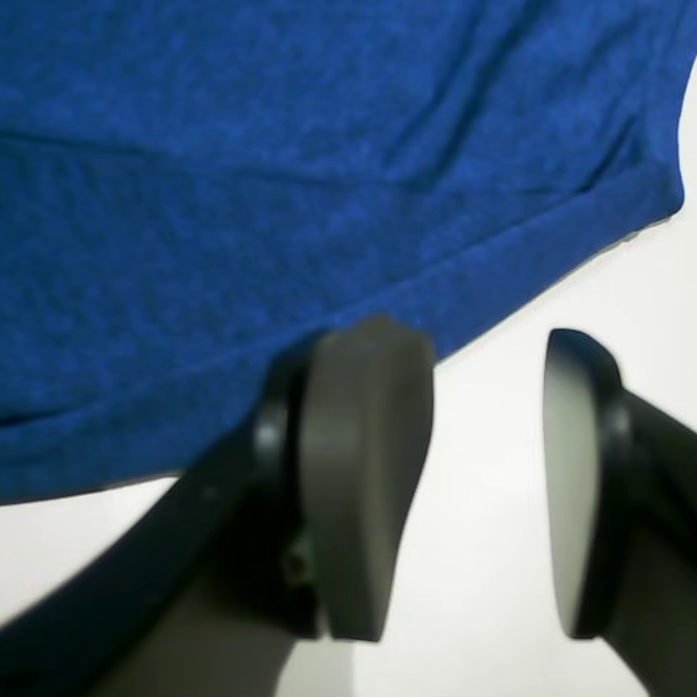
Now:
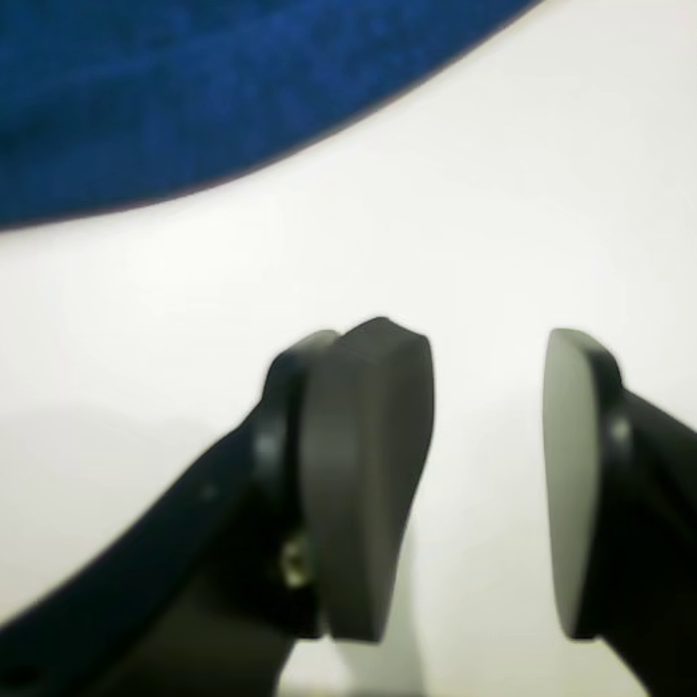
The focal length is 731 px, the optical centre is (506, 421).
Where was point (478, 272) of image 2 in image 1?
[479, 501]
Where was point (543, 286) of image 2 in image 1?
[536, 513]
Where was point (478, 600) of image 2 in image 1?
out of view
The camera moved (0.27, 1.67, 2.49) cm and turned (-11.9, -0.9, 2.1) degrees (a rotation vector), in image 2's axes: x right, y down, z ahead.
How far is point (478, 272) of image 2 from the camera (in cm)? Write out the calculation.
Same point in image 1: (479, 501)
Lens distortion: small
With the camera's turn undone = (479, 501) rotated by (11.9, 0.9, -2.1) degrees = (491, 349)
Parallax in y = 349 - 272 = 77 px
Pixels from centre = 349 - 421 = -72 px
Depth = (focal length · move down - pixels from centre · move ahead) / parallax = (731 · 1.67 - (-72) · 2.49) / 77 = (1220.77 - (-179.28)) / 77 = 1400.05 / 77 = 18.2 cm
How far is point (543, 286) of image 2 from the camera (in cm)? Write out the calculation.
Same point in image 1: (536, 513)
Lens distortion: small
With the camera's turn undone = (536, 513) rotated by (11.9, 0.9, -2.1) degrees = (548, 359)
Parallax in y = 359 - 286 = 73 px
Pixels from centre = 359 - 421 = -62 px
Depth = (focal length · move down - pixels from centre · move ahead) / parallax = (731 · 1.67 - (-62) · 2.49) / 73 = (1220.77 - (-154.38)) / 73 = 1375.15 / 73 = 18.8 cm
